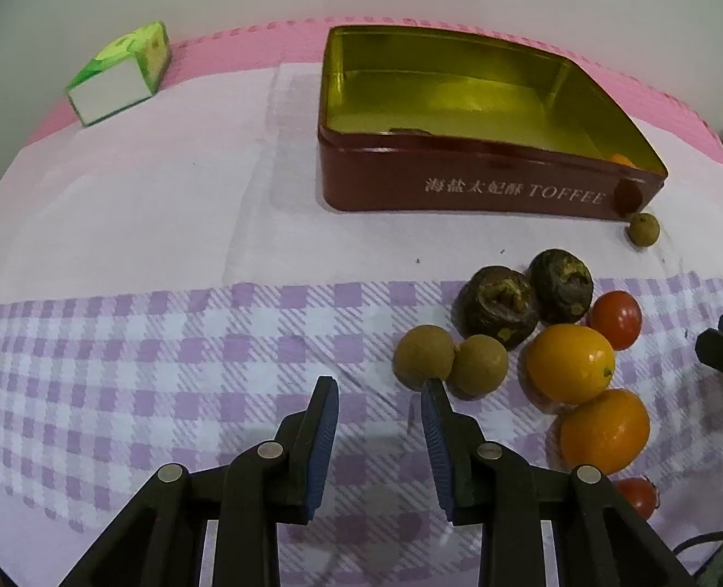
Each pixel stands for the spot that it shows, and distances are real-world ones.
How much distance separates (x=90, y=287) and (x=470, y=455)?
0.218 meters

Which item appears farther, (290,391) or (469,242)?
(469,242)

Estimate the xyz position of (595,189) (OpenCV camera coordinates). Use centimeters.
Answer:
(14.2, -6.5, 16.2)

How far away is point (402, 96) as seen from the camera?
0.789 ft

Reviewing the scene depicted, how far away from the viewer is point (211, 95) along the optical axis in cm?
24.7

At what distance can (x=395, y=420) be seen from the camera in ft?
0.437

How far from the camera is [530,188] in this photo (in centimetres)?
16.6

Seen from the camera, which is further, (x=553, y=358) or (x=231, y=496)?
(x=553, y=358)

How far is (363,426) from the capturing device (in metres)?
0.132

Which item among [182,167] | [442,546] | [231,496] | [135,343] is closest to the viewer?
[231,496]

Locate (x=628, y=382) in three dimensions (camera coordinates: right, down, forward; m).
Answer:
(0.147, 0.049, 0.138)

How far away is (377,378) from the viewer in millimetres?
141

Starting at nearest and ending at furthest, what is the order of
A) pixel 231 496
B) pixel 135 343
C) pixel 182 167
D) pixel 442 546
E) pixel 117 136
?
1. pixel 231 496
2. pixel 442 546
3. pixel 135 343
4. pixel 182 167
5. pixel 117 136

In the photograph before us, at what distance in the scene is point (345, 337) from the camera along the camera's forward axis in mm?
149

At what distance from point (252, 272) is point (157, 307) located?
0.056 metres

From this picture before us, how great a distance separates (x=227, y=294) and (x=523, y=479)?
14.7 centimetres

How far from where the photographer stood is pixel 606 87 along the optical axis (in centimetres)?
30.8

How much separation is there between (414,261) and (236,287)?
3.53 inches

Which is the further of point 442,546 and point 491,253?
point 491,253

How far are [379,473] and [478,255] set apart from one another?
4.67 inches

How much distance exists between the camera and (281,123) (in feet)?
0.727

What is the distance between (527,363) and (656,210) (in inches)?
8.43

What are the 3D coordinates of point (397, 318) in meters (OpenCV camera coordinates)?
(0.017, 0.012, 0.154)
